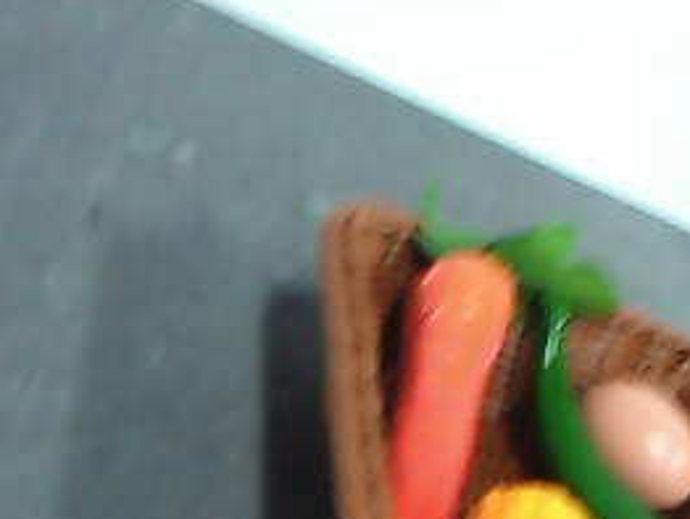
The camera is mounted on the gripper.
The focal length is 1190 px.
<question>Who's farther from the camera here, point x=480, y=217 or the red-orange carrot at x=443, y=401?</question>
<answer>Point x=480, y=217</answer>
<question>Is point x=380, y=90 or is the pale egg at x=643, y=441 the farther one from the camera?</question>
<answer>Point x=380, y=90</answer>
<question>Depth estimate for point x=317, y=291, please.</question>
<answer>52.6 centimetres</answer>
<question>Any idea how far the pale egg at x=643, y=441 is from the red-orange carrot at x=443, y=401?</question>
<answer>9.9 centimetres</answer>
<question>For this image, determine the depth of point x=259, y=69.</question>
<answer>71.4 centimetres</answer>
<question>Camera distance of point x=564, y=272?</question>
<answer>46.5 centimetres</answer>
